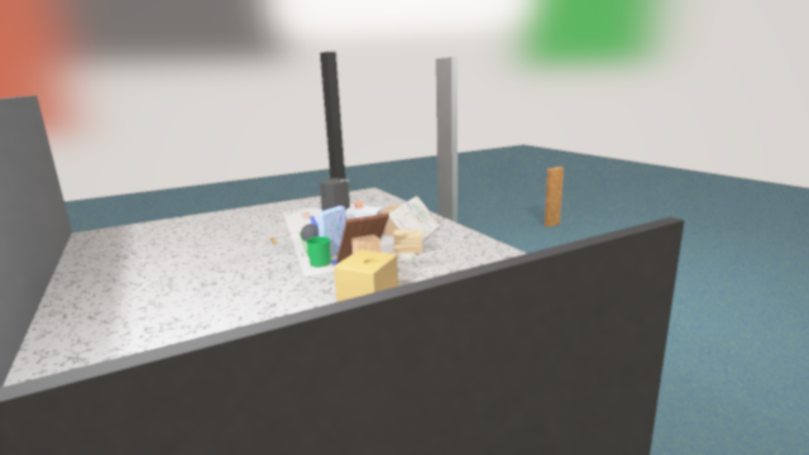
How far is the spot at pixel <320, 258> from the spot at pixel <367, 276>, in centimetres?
21.0 centimeters
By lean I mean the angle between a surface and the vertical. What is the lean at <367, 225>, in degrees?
41 deg
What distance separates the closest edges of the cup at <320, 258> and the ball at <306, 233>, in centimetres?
8.5 centimeters
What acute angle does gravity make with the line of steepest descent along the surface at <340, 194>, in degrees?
0 deg
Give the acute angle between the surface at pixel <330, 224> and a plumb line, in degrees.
0 deg
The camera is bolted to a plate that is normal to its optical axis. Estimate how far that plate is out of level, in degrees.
72 deg
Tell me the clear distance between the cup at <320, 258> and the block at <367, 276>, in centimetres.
11.4 centimeters
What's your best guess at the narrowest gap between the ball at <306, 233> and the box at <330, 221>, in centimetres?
5.9 centimeters
